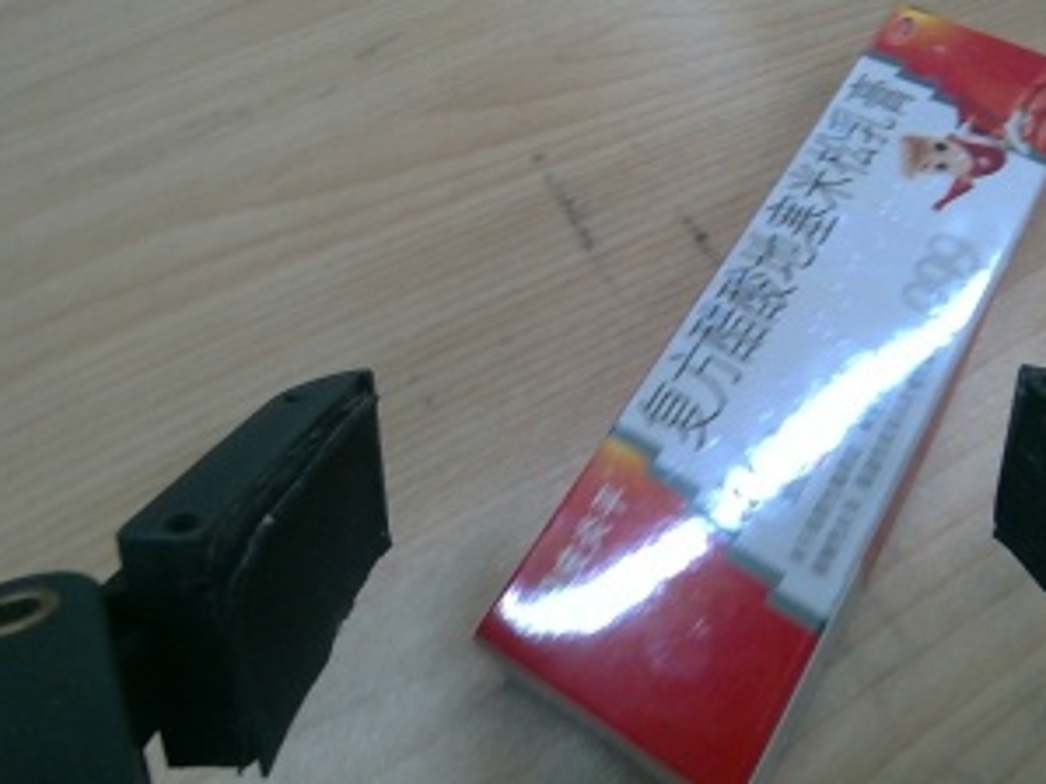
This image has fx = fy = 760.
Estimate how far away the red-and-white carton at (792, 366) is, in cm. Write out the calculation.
Real size ~ 4.0 cm
Edge pixels: (697, 303), (921, 452)
Apparent size = sqrt((921 - 697)**2 + (452 - 303)**2) = 269 px
Distance from the camera = focal length * real size / apparent size = 760 * 4.0 / 269 = 11.3 cm
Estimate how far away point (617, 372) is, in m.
0.142
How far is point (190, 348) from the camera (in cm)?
15.0
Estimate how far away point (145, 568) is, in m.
0.061
